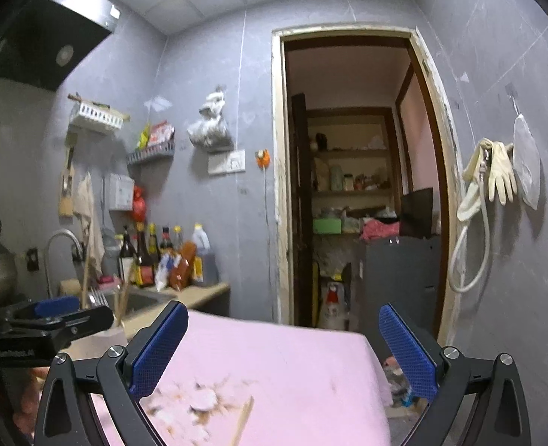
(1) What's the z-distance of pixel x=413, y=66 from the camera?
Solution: 31.7 inches
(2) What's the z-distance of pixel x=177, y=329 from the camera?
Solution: 3.7 inches
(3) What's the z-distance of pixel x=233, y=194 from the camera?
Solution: 36.4 inches
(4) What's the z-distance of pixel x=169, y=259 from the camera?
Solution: 33.5 inches
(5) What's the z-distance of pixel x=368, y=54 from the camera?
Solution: 55.0 inches
